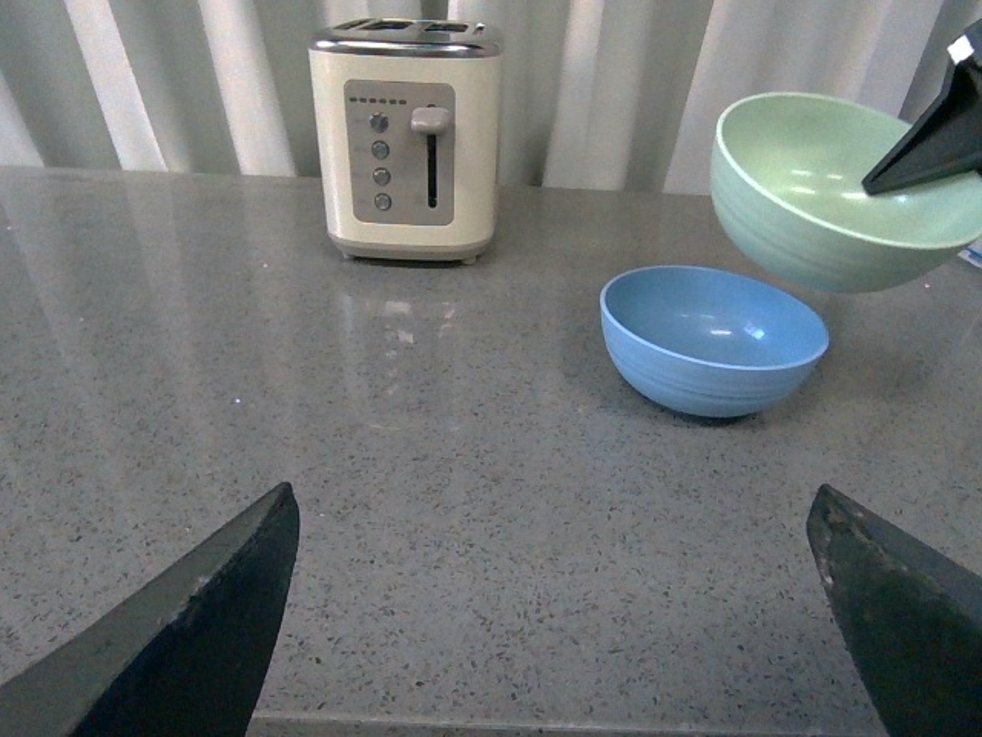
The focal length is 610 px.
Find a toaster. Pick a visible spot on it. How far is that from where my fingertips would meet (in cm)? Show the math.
Where the fingertips would meet: pixel (544, 506), depth ≈ 10.2 cm
Toaster: pixel (407, 91), depth ≈ 46.6 cm
Forward = object depth − fingertip depth = 46.6 − 10.2 = 36.4 cm
Right of the fingertips ≈ -7.3 cm
Down from the fingertips ≈ -24.0 cm
Straight-line distance = √(forward² + right² + down²) = √(36.4² + (-7.3)² + (-24.0)²) = 44.2 cm
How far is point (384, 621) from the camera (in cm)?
24.9
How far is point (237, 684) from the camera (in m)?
0.081
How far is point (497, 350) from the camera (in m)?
0.439
